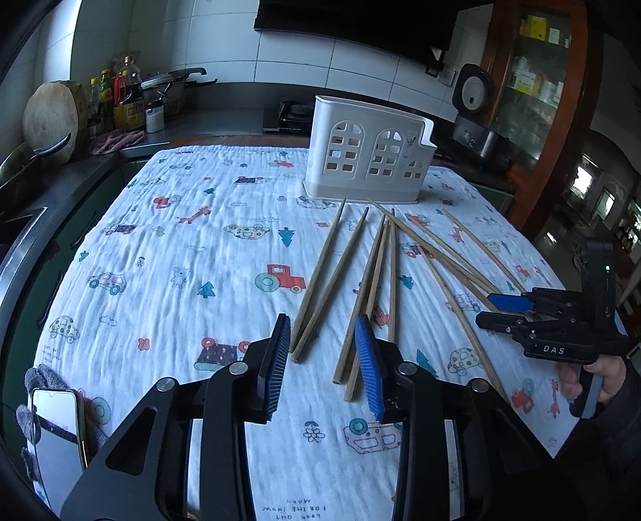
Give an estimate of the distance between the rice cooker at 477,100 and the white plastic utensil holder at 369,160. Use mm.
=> Approx. 1171 mm.
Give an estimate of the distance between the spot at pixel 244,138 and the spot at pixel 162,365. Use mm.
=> Approx. 549 mm.
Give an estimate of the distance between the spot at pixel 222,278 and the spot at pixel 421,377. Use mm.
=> Approx. 193 mm.
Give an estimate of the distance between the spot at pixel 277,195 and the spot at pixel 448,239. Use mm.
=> Approx. 257 mm.
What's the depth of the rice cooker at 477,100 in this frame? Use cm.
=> Approx. 91 cm.
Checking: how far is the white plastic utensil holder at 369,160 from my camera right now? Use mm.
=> Approx. 320 mm.
